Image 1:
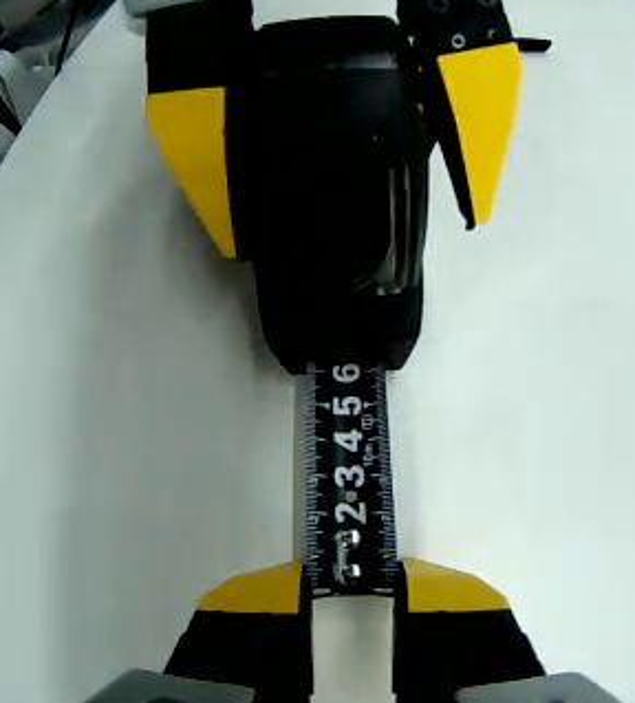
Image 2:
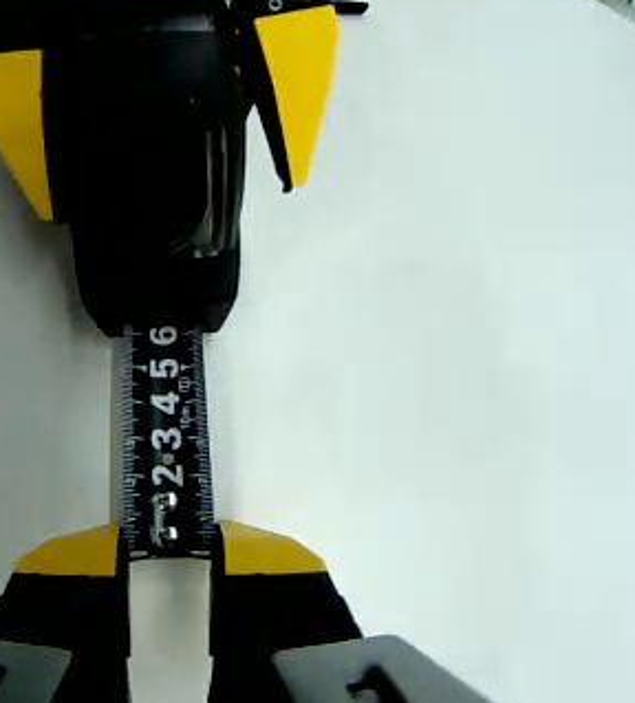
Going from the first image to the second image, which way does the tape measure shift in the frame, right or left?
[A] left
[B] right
A
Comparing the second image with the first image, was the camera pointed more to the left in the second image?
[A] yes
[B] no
B
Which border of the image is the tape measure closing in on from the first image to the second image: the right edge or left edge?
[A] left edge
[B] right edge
A
